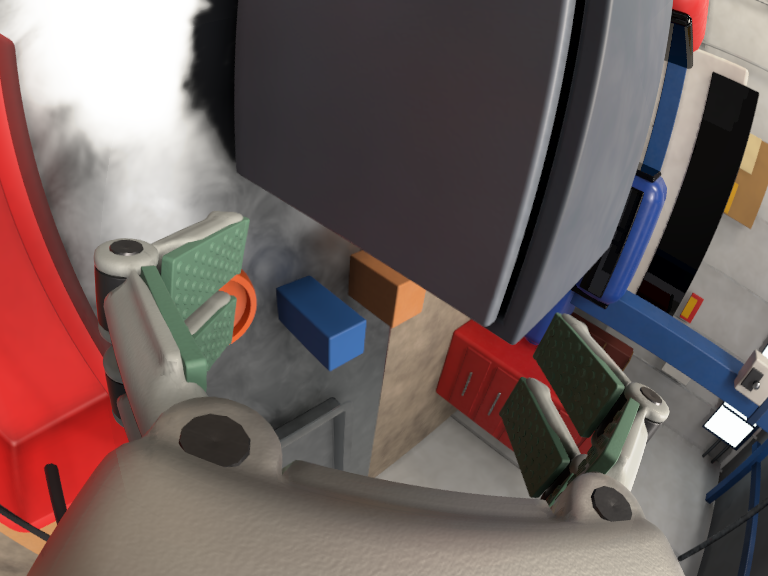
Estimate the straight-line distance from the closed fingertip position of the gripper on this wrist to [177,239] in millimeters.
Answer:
77

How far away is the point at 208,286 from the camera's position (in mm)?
94

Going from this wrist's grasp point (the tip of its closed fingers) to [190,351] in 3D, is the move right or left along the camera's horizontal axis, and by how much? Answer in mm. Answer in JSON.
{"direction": "left", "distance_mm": 31}

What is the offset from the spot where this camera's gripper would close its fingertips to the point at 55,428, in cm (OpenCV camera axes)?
(-41.4, 16.1, 17.0)

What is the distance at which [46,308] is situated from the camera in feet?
0.857

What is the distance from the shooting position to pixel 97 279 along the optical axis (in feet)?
0.203

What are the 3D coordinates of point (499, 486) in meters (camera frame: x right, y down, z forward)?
(1.525, 2.621, 4.139)

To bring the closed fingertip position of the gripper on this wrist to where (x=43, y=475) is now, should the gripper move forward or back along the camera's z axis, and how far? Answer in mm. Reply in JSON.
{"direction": "forward", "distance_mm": 118}

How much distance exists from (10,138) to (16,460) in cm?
40.5

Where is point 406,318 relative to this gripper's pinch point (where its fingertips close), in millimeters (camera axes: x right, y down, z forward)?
(33, 33, 442)

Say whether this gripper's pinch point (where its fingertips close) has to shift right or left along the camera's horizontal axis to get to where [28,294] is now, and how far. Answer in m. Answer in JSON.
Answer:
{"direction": "left", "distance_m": 0.359}

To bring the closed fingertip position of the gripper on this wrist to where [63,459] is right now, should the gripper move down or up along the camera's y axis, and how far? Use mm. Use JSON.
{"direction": "down", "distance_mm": 185}

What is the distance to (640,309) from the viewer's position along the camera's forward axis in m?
2.665

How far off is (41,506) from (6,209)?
1.030ft

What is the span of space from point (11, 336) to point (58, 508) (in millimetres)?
187

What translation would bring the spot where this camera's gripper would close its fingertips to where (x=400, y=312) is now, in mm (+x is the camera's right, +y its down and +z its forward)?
(23, 22, 419)

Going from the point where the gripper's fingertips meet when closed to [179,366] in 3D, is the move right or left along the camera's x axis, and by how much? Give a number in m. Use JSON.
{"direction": "left", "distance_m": 0.032}

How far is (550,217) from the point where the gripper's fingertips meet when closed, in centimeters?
8.6

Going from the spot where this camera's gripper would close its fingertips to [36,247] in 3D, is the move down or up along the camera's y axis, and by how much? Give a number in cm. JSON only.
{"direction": "up", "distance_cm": 4.1}

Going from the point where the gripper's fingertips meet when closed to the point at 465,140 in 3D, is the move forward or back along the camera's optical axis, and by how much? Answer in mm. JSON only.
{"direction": "forward", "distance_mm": 25}
